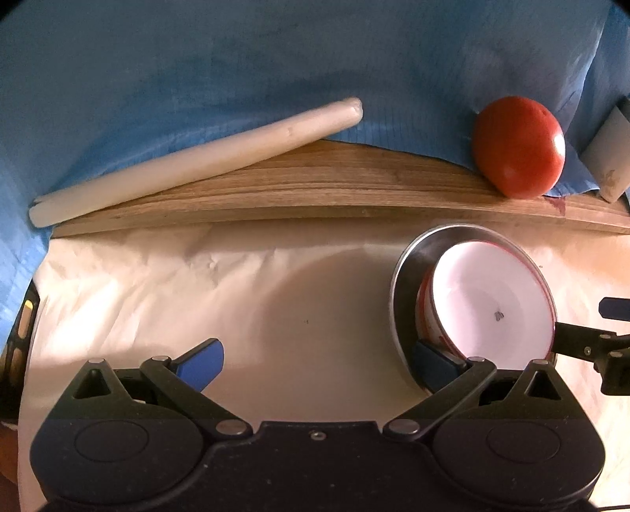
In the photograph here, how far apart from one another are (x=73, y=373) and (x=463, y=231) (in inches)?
11.31

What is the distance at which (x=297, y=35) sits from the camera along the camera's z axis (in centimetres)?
12.9

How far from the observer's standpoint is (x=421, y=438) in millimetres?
55

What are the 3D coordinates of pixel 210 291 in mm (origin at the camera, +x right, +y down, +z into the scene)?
(-74, 12, 195)

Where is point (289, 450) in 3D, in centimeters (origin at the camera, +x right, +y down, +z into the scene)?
(-0.6, 3.6, 5.3)

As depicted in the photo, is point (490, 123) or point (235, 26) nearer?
point (235, 26)

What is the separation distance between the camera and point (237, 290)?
0.645ft

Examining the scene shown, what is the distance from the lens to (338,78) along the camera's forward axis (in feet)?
0.52

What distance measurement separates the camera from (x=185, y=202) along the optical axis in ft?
0.51

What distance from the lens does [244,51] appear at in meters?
0.13

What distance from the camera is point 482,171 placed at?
0.17m

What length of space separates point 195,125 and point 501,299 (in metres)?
0.23

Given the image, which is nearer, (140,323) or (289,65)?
(289,65)

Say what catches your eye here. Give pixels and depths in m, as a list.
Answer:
- steel bowl (398,299): 0.149 m

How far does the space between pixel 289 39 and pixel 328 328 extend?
0.18 meters

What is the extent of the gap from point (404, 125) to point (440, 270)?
105mm

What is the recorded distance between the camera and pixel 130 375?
83 millimetres

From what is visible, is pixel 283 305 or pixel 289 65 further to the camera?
pixel 283 305
